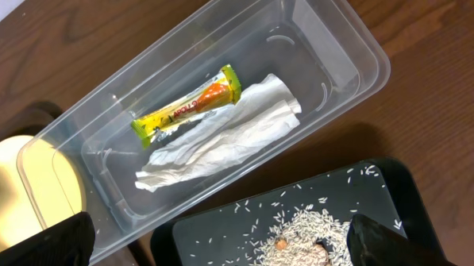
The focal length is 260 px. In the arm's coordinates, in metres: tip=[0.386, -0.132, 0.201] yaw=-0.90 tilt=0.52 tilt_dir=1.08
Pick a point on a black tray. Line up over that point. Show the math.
Black tray: at (383, 194)
Spot straight below the gripper: (258, 179)
Gap right in the image ≈ 0.130 m
Gap up in the image ≈ -0.011 m
Image right, in the arm's axes = (cos(yaw), sin(yaw)) = (cos(-0.90), sin(-0.90)) = (0.622, -0.783)
Image up, in the arm's axes = (-sin(yaw), cos(yaw)) = (0.783, 0.622)
Move = gap right × image right + gap up × image up = 0.130 × (0.622, -0.783) + (-0.011) × (0.783, 0.622) = (0.072, -0.109) m
Target = tip + move = (0.386, -0.132) + (0.072, -0.109) = (0.458, -0.241) m
Distance to move = √(0.072² + (-0.109)²) = 0.131 m
Lined up before moving (within 0.02 m)? 0.131 ≥ 0.02, so no
